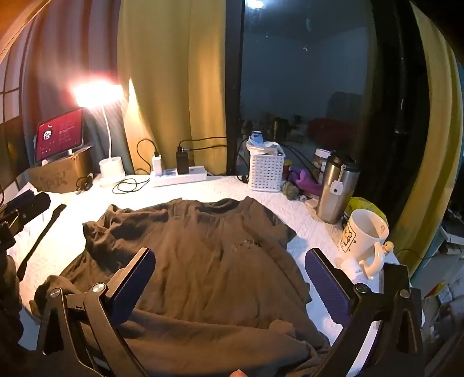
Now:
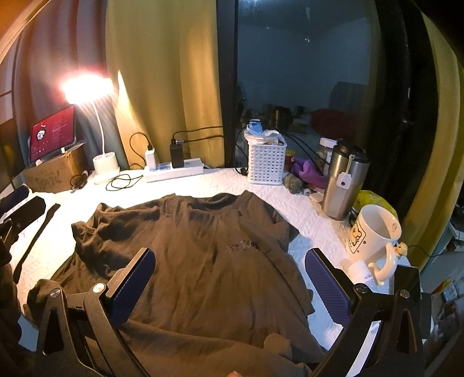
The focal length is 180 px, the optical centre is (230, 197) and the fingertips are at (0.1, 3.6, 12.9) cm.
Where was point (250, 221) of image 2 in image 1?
[253, 223]
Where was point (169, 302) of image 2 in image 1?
[181, 294]
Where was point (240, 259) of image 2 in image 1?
[244, 256]
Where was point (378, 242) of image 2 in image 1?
[367, 241]
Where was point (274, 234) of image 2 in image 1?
[275, 234]
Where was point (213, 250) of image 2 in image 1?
[220, 249]
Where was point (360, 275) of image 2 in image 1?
[352, 271]
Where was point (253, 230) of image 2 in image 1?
[256, 231]
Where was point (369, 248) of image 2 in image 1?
[359, 247]
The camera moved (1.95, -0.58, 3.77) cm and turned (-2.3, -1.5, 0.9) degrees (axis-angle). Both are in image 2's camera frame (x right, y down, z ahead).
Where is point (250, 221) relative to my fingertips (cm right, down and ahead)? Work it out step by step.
Same point in image 1: (253, 223)
Lens distortion: small
Without the rotation = (253, 223) rotated by (2.3, 1.5, -0.9) degrees = (258, 215)
Parallax in x = 258 - 250 = 8 px, too small to triangulate
Depth ≈ 34.4 cm
Right of the camera = (x - centre x) · depth / focal length = (250 - 230) · 34.4 / 180 = 3.8 cm
Down from the camera = (y - centre y) · depth / focal length = (221 - 197) · 34.4 / 180 = 4.6 cm
From the fingertips = (right, down, depth) - fingertips = (3.8, 4.6, 34.4) - (0.1, 3.6, 12.9) = (3.7, 1.0, 21.5) cm
Between the fingers? no
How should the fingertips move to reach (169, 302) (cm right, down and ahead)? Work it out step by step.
Same point in image 1: (181, 294)
Lens distortion: too large to triangulate
Depth ≈ 21.7 cm
Right of the camera ≈ -8.8 cm
Down from the camera ≈ 15.2 cm
From the fingertips = (right, down, depth) - fingertips = (-8.8, 15.2, 21.7) - (0.1, 3.6, 12.9) = (-8.9, 11.6, 8.8) cm
Between the fingers? no
